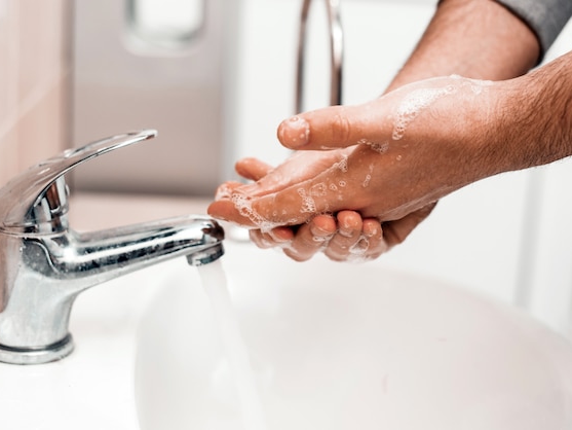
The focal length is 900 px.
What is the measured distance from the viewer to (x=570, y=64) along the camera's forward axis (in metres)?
0.57

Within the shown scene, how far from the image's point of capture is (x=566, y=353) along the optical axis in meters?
0.70

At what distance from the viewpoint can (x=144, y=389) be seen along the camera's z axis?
0.64m

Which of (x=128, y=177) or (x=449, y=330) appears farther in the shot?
(x=128, y=177)

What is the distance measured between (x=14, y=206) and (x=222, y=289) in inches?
6.3

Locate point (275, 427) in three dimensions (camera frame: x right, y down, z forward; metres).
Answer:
(-0.01, 0.17, 0.72)

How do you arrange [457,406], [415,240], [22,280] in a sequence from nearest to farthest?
[22,280]
[457,406]
[415,240]

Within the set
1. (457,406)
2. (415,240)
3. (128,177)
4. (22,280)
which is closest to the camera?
(22,280)

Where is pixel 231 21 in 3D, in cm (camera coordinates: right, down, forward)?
(-8, -29, 134)

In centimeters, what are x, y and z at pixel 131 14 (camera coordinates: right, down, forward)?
(-24, -32, 143)

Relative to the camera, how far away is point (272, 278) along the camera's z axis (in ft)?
2.77

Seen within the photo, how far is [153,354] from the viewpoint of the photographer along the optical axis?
70cm

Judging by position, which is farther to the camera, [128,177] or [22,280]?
[128,177]

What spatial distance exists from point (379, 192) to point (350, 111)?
10cm

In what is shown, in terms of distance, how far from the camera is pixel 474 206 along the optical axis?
1225 millimetres

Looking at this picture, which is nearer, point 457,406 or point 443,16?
point 457,406

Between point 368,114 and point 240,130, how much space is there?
66 cm

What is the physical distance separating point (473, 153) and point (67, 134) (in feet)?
2.94

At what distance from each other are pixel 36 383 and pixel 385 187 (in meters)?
0.27

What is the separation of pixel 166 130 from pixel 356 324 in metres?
0.74

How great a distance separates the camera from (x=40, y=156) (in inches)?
40.5

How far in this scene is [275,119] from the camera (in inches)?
47.4

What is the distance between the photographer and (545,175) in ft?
3.99
